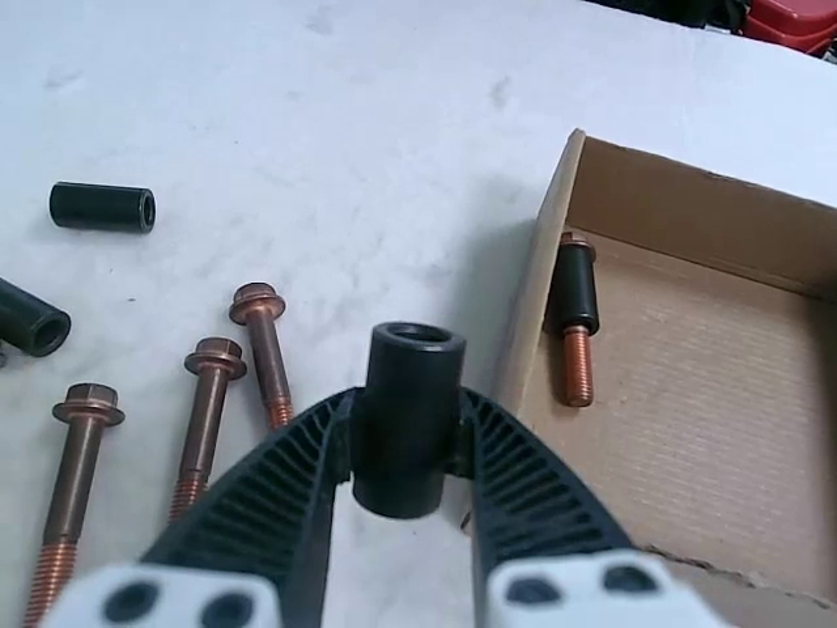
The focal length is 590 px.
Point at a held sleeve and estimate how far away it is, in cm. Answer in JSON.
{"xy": [412, 368], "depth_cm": 11.7}
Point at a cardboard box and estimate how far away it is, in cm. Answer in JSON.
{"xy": [733, 223], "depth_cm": 24.5}
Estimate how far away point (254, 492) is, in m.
0.095
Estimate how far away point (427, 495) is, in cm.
12.5
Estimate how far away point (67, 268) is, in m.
0.233
